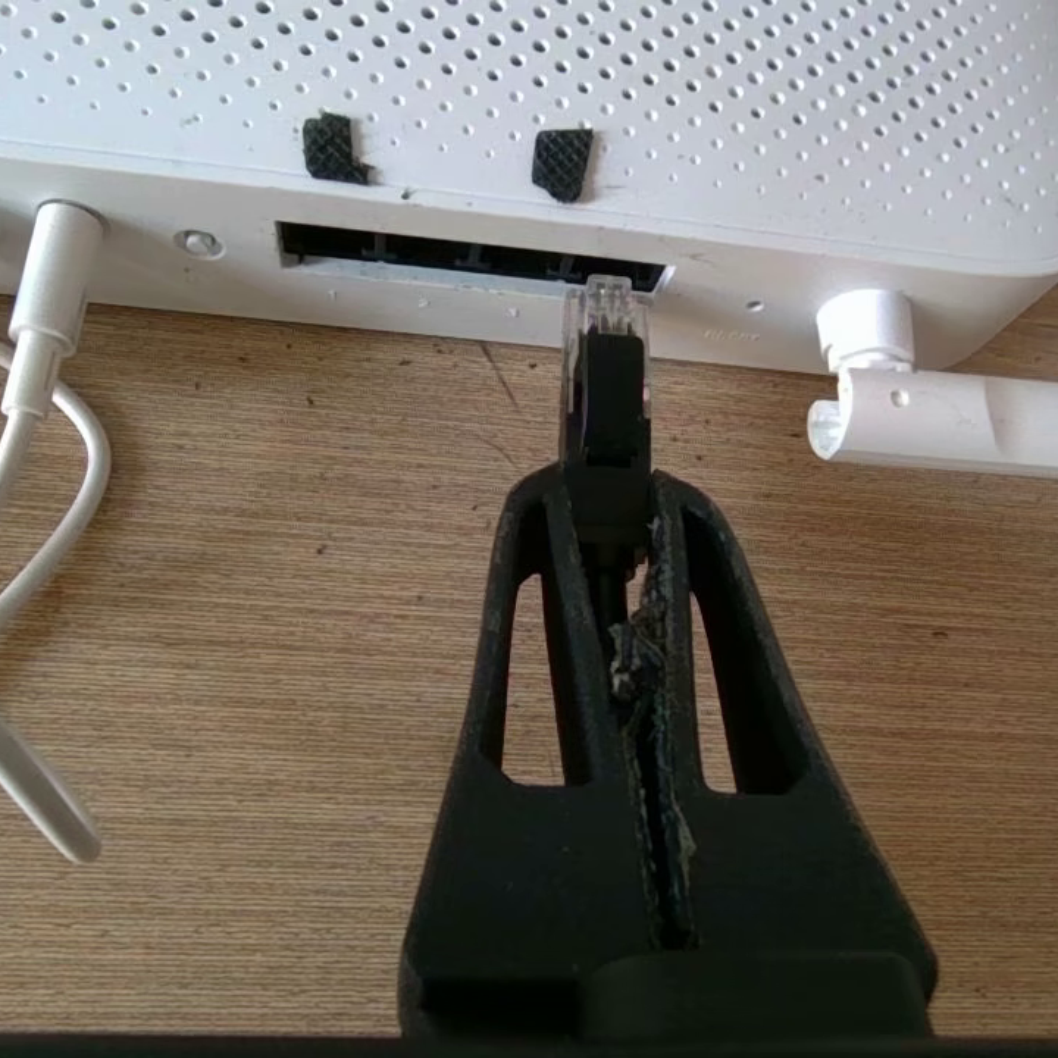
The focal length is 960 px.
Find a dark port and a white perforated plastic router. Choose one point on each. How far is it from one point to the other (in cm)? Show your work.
Dark port: at (306, 240), depth ≈ 15.1 cm
White perforated plastic router: at (848, 144), depth ≈ 15.0 cm
Difference across the image ≈ 8.7 cm
Depth difference = 15.1 - 15.0 = 0.1 cm
Straight-line distance = √(difference across the image² + depth difference²) = √(8.7² + 0.1²) = 8.7 cm
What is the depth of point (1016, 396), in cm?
15.3
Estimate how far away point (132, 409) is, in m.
0.158
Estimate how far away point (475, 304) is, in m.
0.160
